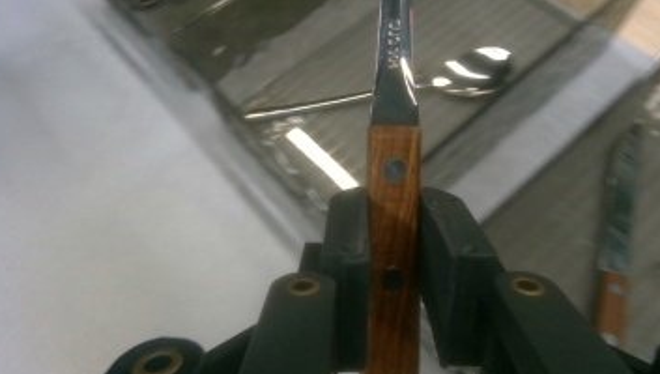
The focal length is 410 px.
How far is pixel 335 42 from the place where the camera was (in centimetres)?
31.8

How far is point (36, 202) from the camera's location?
0.288m

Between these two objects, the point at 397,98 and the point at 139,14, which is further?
the point at 139,14

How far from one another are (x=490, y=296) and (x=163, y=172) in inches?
10.32

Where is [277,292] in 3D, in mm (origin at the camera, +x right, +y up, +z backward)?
(-8, -17, -65)

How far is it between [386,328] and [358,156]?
0.193 m

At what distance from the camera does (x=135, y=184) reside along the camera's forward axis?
0.285 metres

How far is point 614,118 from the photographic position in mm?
262

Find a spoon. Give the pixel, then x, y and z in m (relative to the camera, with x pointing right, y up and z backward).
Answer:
(470, 70), at (0.102, 0.085, -0.291)

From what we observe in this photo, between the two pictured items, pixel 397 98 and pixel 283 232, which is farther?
pixel 283 232

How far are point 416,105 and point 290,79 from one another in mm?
236

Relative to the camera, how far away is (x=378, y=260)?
85 millimetres

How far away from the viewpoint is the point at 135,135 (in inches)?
11.94

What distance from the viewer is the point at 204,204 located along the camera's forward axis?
10.68 inches

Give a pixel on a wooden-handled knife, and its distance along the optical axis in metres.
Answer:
[616, 240], 0.227 metres

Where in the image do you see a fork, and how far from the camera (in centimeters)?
(393,201), 8.4 centimeters

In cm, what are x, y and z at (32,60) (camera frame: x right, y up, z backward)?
(-24.3, 10.3, -34.9)

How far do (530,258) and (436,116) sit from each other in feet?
0.364

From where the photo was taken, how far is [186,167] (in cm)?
28.6

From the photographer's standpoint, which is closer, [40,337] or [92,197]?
[40,337]
